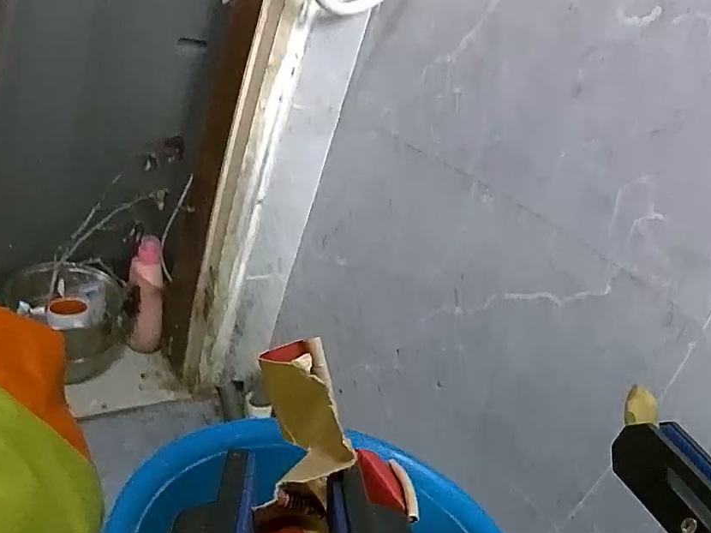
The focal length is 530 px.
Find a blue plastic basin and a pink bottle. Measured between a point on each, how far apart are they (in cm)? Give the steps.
Blue plastic basin: at (463, 525), depth ≈ 35.1 cm
Pink bottle: at (146, 302), depth ≈ 100.5 cm
Offset across the image ≈ 44.8 cm
Depth offset = 100.5 - 35.1 = 65.4 cm
Straight-line distance = √(offset across the image² + depth offset²) = √(44.8² + 65.4²) = 79.3 cm
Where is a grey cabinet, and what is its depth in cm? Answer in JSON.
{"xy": [104, 97], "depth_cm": 92.1}
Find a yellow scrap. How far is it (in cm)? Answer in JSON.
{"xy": [641, 405], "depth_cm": 13.6}
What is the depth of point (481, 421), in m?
0.637
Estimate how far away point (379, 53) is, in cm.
69.3
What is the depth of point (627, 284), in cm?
46.1
